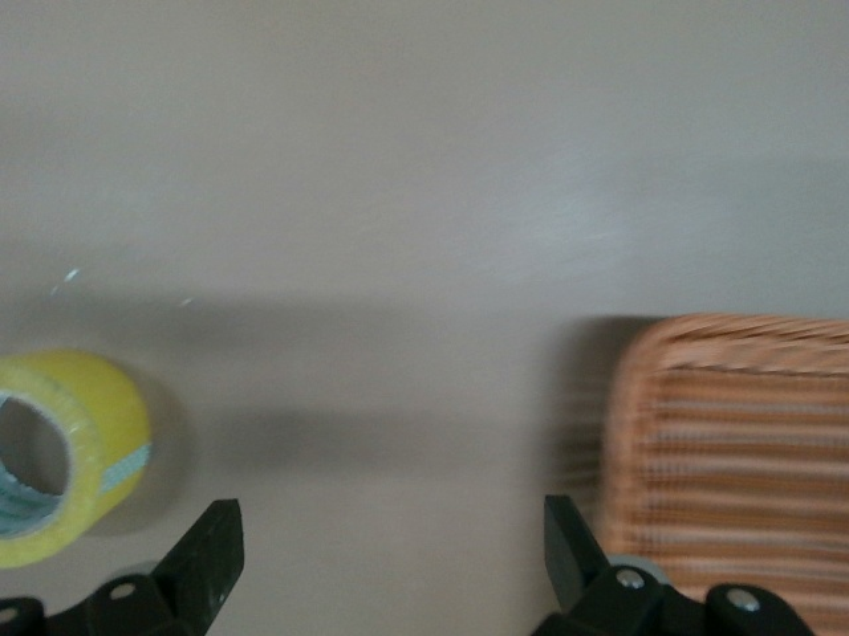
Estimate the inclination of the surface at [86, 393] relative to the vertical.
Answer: 4 deg
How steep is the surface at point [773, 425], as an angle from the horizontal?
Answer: 2 deg
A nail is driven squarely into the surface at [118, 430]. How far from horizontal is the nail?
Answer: 4 deg
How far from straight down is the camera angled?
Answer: 5 deg
